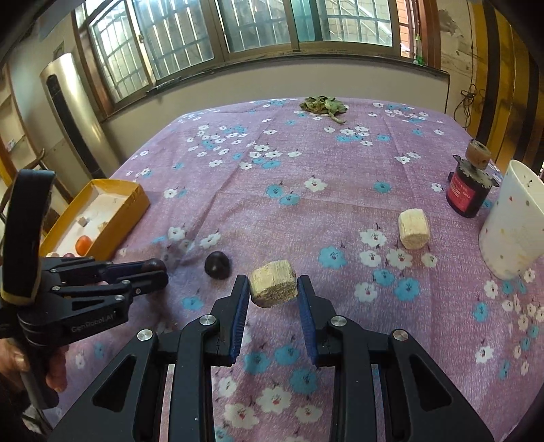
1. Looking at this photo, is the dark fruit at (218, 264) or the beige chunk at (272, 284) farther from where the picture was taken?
The dark fruit
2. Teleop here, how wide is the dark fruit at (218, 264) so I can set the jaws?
Around 2.4 cm
